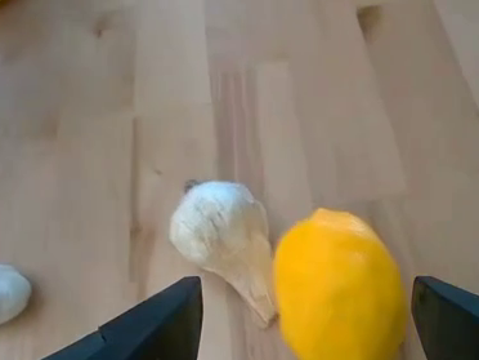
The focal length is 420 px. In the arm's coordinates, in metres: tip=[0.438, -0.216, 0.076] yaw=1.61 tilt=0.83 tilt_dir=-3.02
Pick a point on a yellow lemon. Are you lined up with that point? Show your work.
Yellow lemon: pixel (339, 290)
Going straight down, the gripper lands at: (309, 334)
Gap right in the picture ≈ 0.011 m
Gap up in the picture ≈ 0.013 m
Picture right, in the arm's axes = (cos(yaw), sin(yaw)) = (cos(1.61), sin(1.61)) = (-0.039, 0.999)
Picture up, in the arm's axes = (-sin(yaw), cos(yaw)) = (-0.999, -0.039)
Move = gap right × picture right + gap up × picture up = 0.011 × (-0.039, 0.999) + 0.013 × (-0.999, -0.039) = (-0.013, 0.010) m
Target = tip + move = (0.438, -0.216) + (-0.013, 0.010) = (0.425, -0.206) m
Length of the move = √((-0.013)² + 0.010²) = 0.016 m
Lined up (within 0.02 m)? 0.016 < 0.02, so yes
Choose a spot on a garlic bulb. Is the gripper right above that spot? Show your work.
Garlic bulb: pixel (219, 226)
Going straight down, the gripper lands at: (309, 334)
Gap right in the picture ≈ -0.033 m
Gap up in the picture ≈ 0.044 m
Picture right, in the arm's axes = (cos(yaw), sin(yaw)) = (cos(1.61), sin(1.61)) = (-0.039, 0.999)
Picture up, in the arm's axes = (-sin(yaw), cos(yaw)) = (-0.999, -0.039)
Move = gap right × picture right + gap up × picture up = -0.033 × (-0.039, 0.999) + 0.044 × (-0.999, -0.039) = (-0.043, -0.035) m
Target = tip + move = (0.438, -0.216) + (-0.043, -0.035) = (0.395, -0.251) m
Length of the move = √((-0.043)² + (-0.035)²) = 0.055 m
Lined up (within 0.02 m)? 0.055 ≥ 0.02, so no
